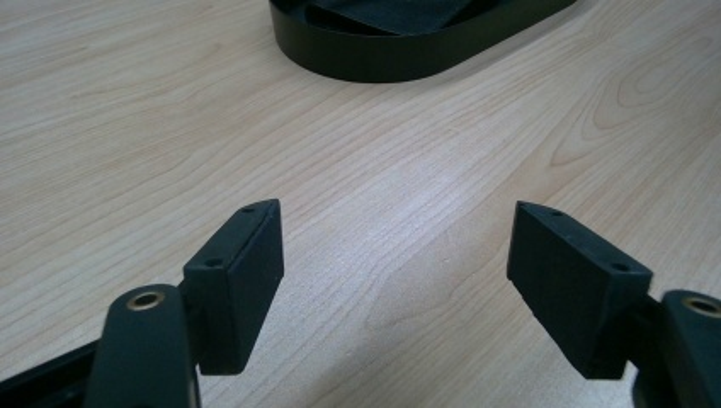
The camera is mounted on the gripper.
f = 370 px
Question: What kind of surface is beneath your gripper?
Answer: It is a light-coloured surface with a wood look.

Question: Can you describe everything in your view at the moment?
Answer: My two dark gripper fingers are spread apart at the lower left and lower right, with nothing between them. Beyond them, at the top of the view, is part of a dark, round-cornered container with some dark material inside. Everything is over a pale wood-look surface.

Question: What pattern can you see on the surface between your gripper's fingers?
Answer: Wavy wood grain

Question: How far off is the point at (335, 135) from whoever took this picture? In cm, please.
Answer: 20.5 centimeters

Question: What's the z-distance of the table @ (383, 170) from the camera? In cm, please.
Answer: 18.8 centimeters

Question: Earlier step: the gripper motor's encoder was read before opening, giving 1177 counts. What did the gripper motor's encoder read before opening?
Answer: 1177 counts

